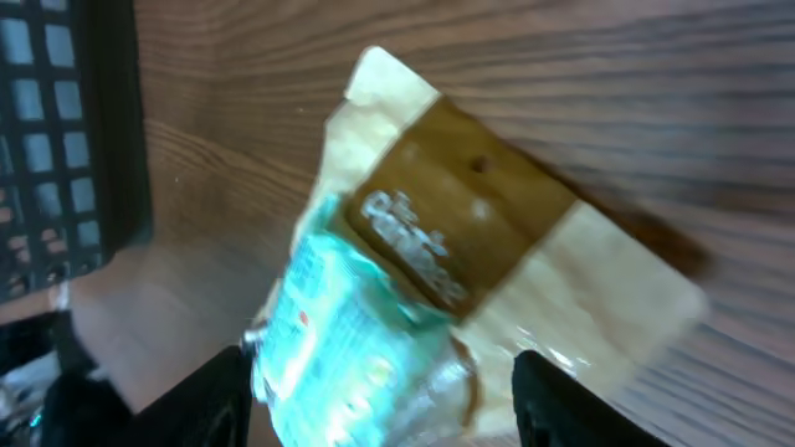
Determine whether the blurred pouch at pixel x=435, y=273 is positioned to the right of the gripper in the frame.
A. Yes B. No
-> A
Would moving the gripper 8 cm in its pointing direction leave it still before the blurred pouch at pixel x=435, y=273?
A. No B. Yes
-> A
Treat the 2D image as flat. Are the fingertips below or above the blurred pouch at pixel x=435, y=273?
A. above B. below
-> B
